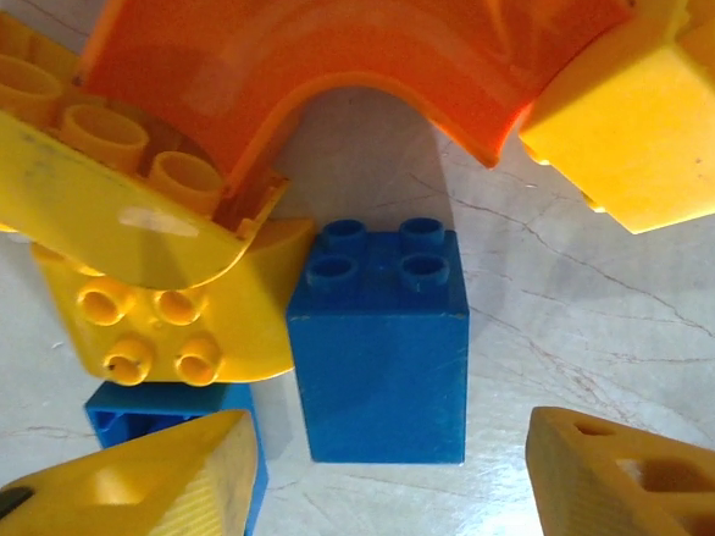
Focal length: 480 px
Q1. Is the orange plate at 221,45 closer to the image's right edge than to its left edge?
A: no B: yes
A1. A

Q2. If the gripper is at the image centre, which way, left or right, must it move in the image to reach the orange plate at 221,45?
A: right B: left
A2. B

